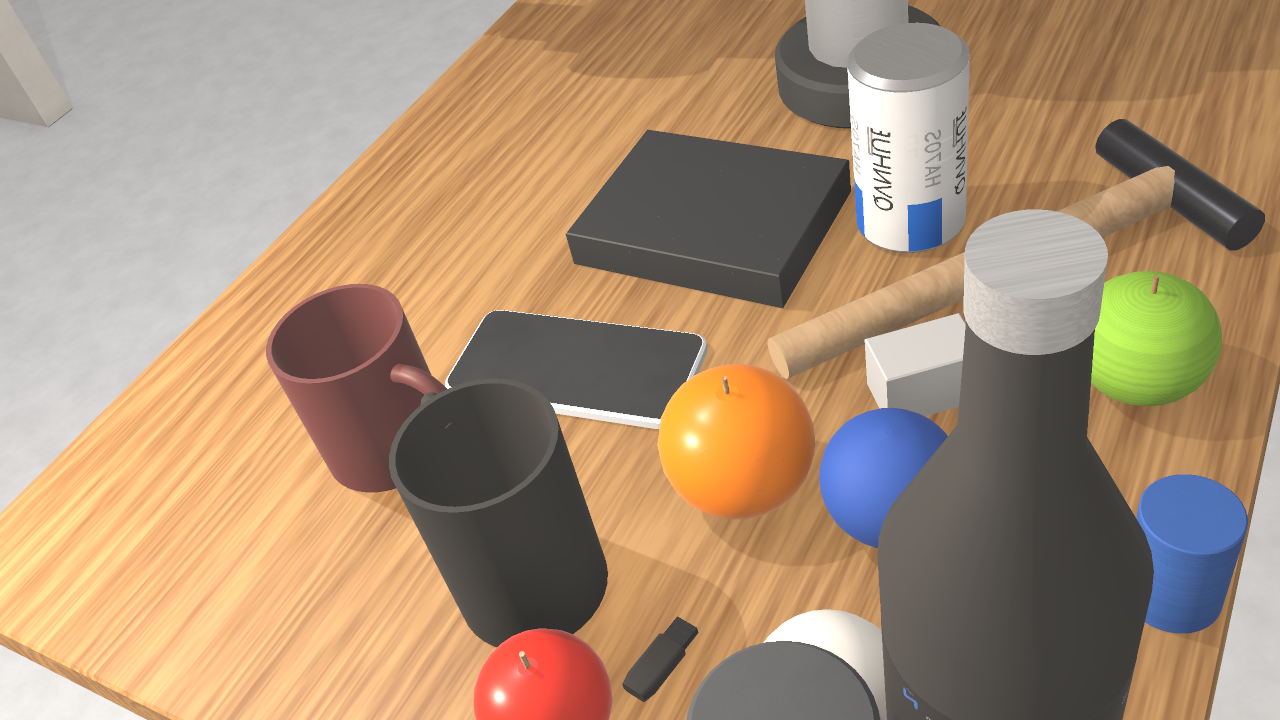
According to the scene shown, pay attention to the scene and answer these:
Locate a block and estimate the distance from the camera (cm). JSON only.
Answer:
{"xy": [917, 366], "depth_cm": 59.7}

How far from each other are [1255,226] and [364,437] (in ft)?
1.66

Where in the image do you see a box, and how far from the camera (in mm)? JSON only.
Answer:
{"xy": [712, 216], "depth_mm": 727}

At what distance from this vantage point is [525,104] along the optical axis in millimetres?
907

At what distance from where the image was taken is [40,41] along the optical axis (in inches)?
126.96

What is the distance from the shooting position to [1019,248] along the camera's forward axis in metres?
0.26

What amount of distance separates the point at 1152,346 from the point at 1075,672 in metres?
0.29

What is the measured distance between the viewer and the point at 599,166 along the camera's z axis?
832mm

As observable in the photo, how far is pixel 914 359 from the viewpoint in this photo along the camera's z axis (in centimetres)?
60.1

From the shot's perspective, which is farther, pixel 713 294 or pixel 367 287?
pixel 713 294

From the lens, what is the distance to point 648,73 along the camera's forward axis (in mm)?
907

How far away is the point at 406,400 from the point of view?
622 millimetres

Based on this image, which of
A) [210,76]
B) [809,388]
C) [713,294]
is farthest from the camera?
[210,76]

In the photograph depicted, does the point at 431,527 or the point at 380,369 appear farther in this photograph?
the point at 380,369

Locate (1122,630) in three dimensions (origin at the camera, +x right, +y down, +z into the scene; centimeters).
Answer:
(12.9, 7.2, 31.4)

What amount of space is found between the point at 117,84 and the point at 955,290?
2.83 meters

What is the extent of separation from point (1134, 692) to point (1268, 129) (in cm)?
41.3

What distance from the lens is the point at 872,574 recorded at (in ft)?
1.83

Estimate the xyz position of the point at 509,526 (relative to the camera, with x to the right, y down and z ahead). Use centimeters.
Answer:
(-5.5, 7.1, 49.8)
